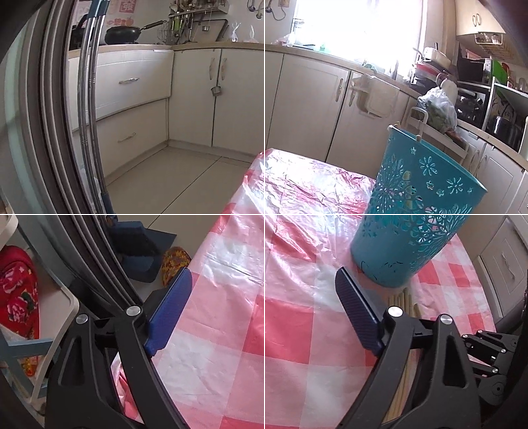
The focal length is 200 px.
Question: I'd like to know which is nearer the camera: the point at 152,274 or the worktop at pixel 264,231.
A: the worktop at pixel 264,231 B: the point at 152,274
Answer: A

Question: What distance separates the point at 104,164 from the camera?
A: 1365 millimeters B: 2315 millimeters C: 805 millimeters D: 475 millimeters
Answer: C

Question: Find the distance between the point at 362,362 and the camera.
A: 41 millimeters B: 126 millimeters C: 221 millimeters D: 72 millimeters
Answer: B

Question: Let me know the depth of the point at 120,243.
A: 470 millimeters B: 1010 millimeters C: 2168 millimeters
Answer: A

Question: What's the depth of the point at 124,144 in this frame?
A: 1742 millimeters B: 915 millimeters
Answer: B

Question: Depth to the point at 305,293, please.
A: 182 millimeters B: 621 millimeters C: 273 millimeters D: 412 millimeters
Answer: A

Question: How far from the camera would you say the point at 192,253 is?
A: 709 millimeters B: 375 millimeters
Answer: A

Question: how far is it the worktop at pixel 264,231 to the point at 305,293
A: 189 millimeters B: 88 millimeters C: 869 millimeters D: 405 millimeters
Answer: B

